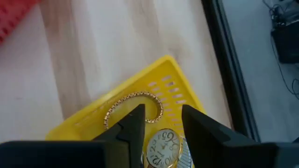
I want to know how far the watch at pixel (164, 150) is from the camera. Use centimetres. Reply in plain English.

Seen from the camera, the watch at pixel (164, 150) lies at a depth of 14.8 cm.

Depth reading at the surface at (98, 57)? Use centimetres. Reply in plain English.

Relative to the camera, the surface at (98, 57) sits at a depth of 16.2 cm.

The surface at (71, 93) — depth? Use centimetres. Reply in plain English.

Measured from the camera, the surface at (71, 93) is 14.6 cm away.

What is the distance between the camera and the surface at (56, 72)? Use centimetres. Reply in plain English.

The surface at (56, 72) appears at a camera distance of 14.3 cm.

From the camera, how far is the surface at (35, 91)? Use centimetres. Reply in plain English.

Looking through the camera, the surface at (35, 91) is about 13.4 cm away.

